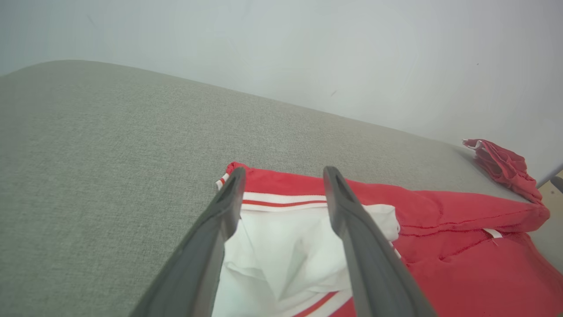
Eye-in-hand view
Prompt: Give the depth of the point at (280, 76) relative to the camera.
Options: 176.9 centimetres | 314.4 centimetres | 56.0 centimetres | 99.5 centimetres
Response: 56.0 centimetres

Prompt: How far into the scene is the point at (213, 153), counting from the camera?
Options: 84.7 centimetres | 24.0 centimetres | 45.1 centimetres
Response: 24.0 centimetres

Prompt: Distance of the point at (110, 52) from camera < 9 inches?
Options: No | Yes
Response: No

